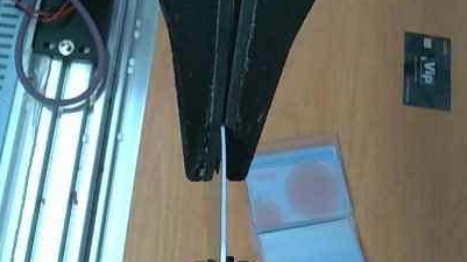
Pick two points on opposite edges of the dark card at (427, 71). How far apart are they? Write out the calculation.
Physical size ≈ 5.2 cm
Edges: (404, 71), (450, 71)
Size in pixels = 450 - 404 = 46 px
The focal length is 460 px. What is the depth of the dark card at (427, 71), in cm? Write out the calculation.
Depth = focal length · physical size / size in pixels = 460 · 5.2 / 46 = 52.0 cm
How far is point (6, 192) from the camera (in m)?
0.426
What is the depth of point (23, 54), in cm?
45.7
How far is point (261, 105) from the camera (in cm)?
8.9
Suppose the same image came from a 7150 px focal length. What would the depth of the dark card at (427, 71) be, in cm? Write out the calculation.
Depth = focal length · physical size / size in pixels = 7150 · 5.2 / 46 = 808.3 cm
